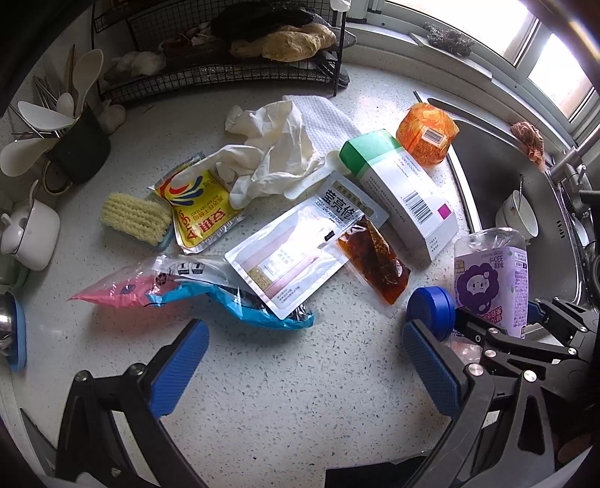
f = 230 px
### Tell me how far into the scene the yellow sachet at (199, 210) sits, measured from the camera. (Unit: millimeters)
Somewhere near 184 millimeters.

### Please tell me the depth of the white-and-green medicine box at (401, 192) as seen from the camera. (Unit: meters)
0.175 meters.

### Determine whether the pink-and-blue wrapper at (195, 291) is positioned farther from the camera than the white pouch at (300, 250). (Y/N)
N

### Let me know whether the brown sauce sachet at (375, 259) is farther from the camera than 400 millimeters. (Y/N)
N

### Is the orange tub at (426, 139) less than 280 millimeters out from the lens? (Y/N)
Y

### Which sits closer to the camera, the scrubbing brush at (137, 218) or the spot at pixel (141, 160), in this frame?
The scrubbing brush at (137, 218) is closest.

